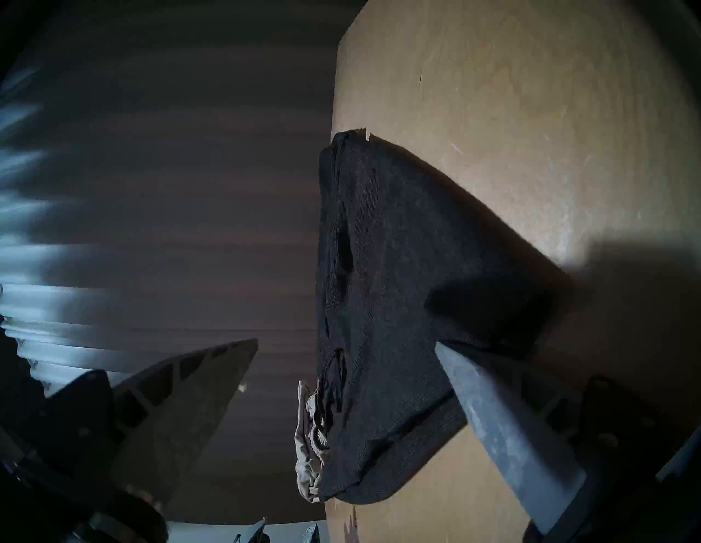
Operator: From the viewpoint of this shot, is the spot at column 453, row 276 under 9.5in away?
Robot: Yes
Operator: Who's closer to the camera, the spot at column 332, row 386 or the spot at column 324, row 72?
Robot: spot at column 332, row 386
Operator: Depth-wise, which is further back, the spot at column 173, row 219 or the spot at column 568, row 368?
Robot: spot at column 173, row 219
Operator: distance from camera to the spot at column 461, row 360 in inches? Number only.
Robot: 3.5
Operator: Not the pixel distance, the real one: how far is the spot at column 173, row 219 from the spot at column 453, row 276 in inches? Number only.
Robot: 47.5
